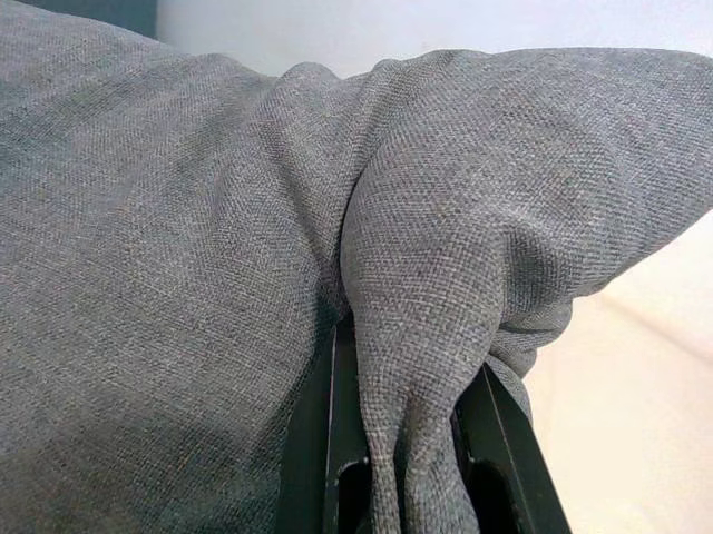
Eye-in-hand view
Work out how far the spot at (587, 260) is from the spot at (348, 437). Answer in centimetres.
4.8
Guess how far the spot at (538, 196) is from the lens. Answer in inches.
3.0
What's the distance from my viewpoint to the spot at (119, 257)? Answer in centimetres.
10.0
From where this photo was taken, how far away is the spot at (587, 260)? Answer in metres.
0.074
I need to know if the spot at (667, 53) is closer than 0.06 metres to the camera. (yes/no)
No.
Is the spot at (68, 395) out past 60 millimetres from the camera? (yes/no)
Yes.
